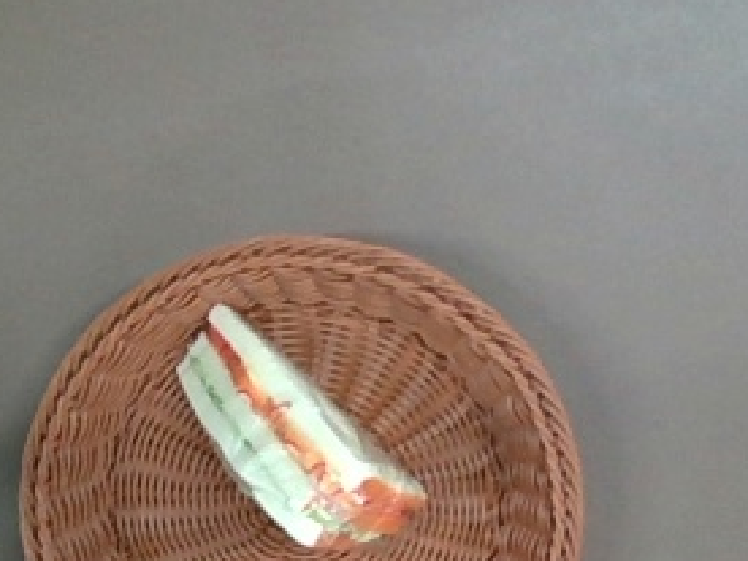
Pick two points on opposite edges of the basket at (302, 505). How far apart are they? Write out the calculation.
Physical size ≈ 29.2 cm
Edge pixels: (23, 505), (581, 505)
Apparent size = 581 - 23 = 558 px
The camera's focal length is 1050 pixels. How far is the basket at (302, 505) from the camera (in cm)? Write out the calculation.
Distance from the camera = focal length · physical size / apparent size = 1050 · 29.2 / 558 = 54.9 cm
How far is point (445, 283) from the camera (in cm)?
52.4
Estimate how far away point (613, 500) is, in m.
0.60
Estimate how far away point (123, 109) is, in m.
0.56
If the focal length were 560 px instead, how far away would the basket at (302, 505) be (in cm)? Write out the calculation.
Distance from the camera = focal length · physical size / apparent size = 560 · 29.2 / 558 = 29.3 cm
